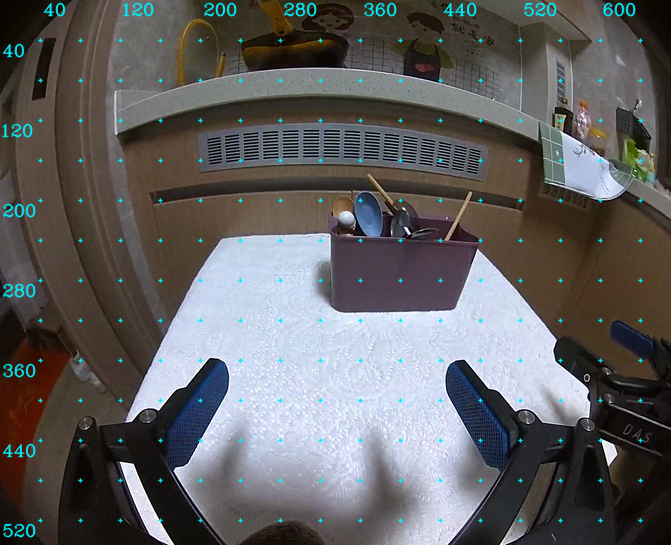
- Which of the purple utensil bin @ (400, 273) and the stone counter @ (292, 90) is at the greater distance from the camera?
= stone counter
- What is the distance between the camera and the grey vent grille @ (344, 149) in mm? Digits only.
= 446
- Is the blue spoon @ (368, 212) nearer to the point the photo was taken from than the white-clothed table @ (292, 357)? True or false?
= false
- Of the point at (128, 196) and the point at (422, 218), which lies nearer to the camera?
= point at (422, 218)
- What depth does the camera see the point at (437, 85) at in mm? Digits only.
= 357
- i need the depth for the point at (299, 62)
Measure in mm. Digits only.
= 493
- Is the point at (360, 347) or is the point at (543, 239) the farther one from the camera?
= point at (543, 239)
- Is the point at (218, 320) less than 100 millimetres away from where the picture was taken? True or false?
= false
